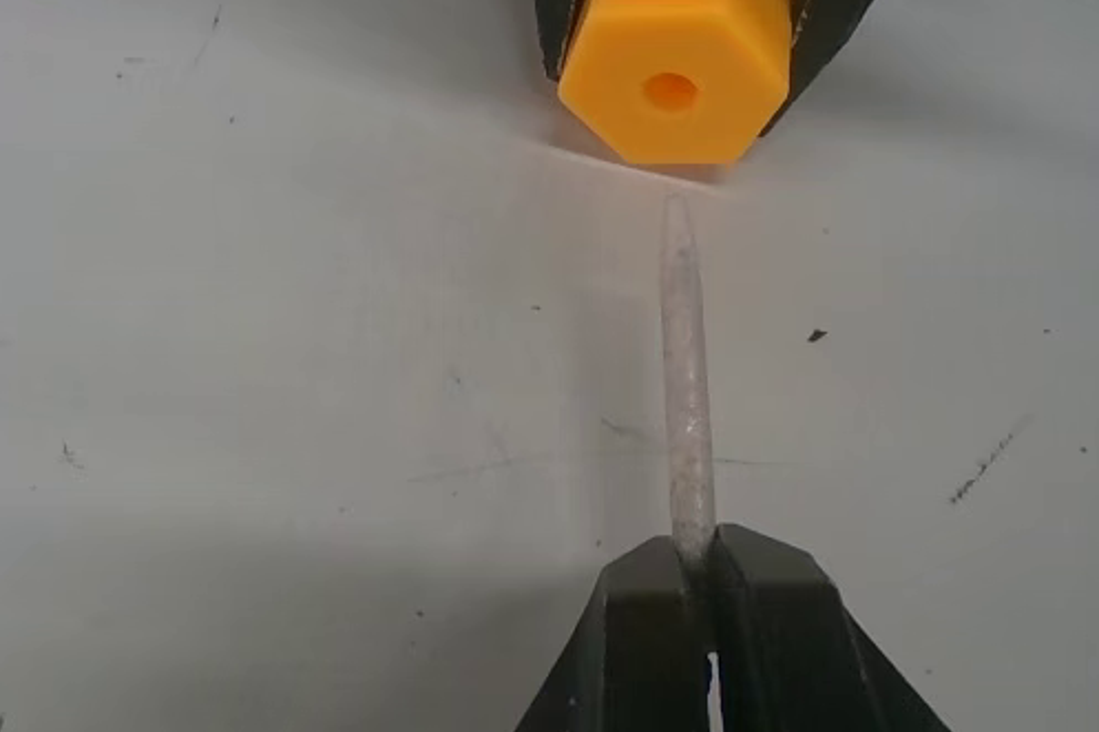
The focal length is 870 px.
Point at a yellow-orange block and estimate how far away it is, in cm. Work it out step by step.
Position in the image: (675, 74)
Edge pixels: (567, 57), (788, 57)
Apparent size = 788 - 567 = 221 px
Physical size ≈ 2.8 cm
Depth = focal length * physical size / apparent size = 870 * 2.8 / 221 = 11.0 cm
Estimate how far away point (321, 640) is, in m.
0.109
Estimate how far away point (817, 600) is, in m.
0.075
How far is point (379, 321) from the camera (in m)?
0.121
